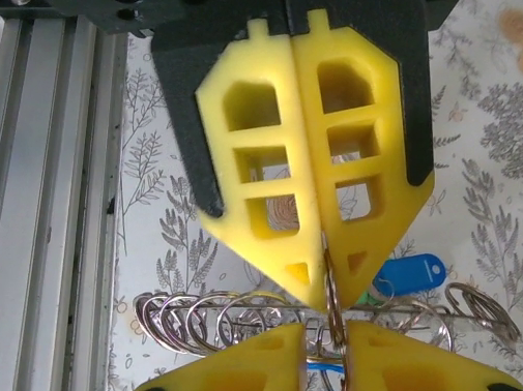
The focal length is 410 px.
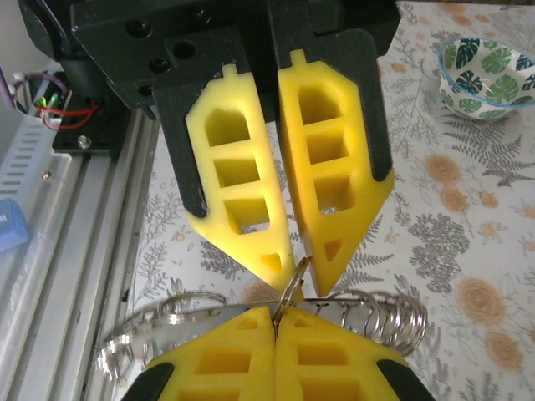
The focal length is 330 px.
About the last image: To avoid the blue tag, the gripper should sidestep right.
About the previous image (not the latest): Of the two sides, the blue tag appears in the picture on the right.
